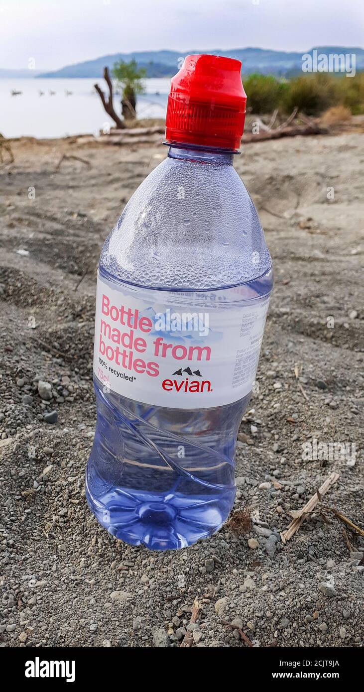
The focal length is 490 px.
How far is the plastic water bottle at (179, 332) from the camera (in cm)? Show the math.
Edge pixels: (201, 55), (163, 550)
True span ≈ 20.6 cm
Span in the image = √((201 − 163)² + (550 − 55)²) = 496 px
Distance = focal length × true span ÷ span in the image = 490 × 20.6 ÷ 496 = 20.4 cm
